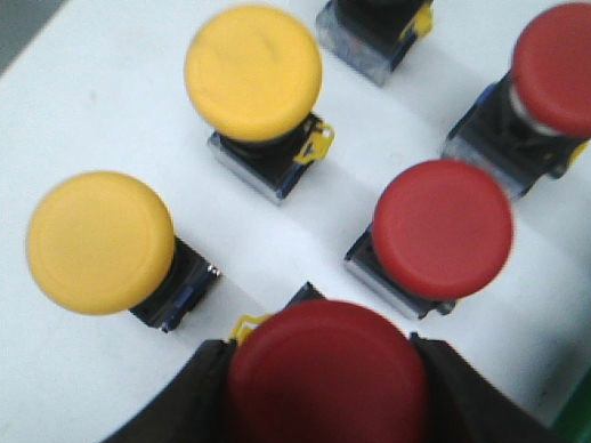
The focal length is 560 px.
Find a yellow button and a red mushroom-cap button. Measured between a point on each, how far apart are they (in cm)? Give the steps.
Yellow button: at (99, 231), depth: about 14.8 cm
Red mushroom-cap button: at (579, 57), depth: about 15.8 cm
Gap in the image plane: about 13.9 cm
Depth gap = 15.8 - 14.8 = 1.0 cm
Distance = sqrt(gap in the image plane^2 + depth gap^2) = sqrt(13.9^2 + 1.0^2) = 13.9 cm
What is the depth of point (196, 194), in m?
0.228
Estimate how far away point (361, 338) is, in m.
0.105
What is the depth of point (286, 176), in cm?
19.9
